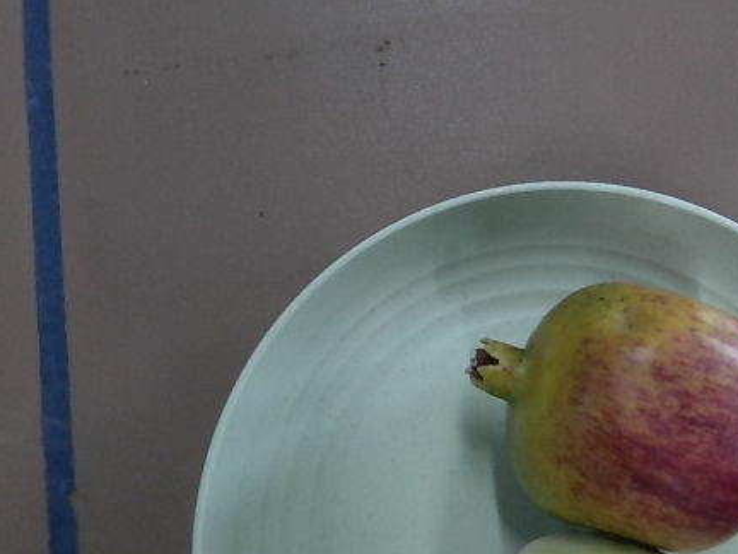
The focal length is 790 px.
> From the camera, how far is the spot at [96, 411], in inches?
10.9 inches
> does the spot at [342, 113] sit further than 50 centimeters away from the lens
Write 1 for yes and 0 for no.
0
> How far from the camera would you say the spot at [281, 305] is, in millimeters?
279 millimeters
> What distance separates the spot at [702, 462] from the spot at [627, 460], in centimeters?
1.8 centimeters
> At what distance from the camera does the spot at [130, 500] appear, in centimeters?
27.3 centimeters
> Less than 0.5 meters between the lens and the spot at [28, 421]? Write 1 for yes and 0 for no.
1
